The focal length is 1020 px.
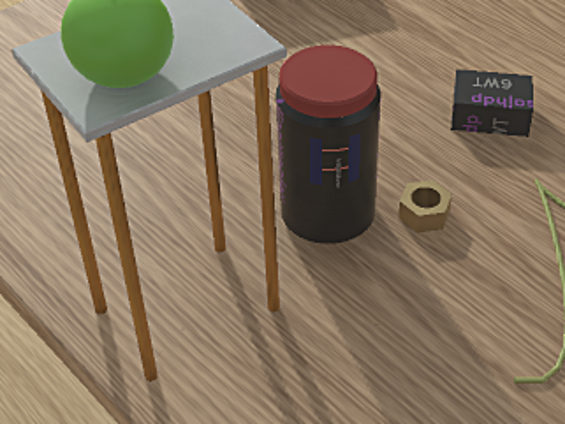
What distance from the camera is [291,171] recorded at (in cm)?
78.3

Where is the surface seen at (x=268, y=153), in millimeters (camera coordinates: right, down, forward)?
(-9, -38, 669)

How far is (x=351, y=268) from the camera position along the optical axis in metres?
0.811

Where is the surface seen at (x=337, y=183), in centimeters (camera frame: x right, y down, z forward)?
(4.1, -2.1, 77.5)

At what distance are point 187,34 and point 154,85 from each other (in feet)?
0.170

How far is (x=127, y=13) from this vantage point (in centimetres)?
55.0

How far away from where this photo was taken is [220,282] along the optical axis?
0.805 m

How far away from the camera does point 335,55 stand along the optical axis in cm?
76.3

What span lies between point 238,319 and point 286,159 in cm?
12.6

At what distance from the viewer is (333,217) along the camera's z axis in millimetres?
800

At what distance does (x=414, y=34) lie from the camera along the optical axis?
103.1 cm

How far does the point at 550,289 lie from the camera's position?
78.8 centimetres

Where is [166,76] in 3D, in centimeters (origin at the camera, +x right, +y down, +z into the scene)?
(-6.7, -7.8, 59.5)

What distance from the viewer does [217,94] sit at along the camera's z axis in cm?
97.0
